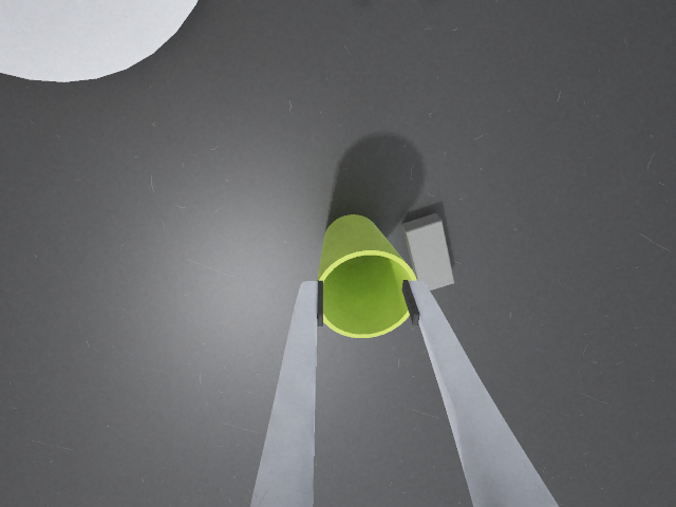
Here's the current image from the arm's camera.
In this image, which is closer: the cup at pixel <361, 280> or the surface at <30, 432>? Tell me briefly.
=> The nearer one is the cup at pixel <361, 280>.
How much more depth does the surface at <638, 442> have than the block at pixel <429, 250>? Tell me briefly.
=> By about 16.5cm.
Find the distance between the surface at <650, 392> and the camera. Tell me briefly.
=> Roughly 43.5cm.
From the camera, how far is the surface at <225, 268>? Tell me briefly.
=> Somewhere near 32.1cm.
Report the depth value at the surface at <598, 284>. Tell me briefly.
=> Roughly 36.1cm.
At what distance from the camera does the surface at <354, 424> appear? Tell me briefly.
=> Around 41.9cm.
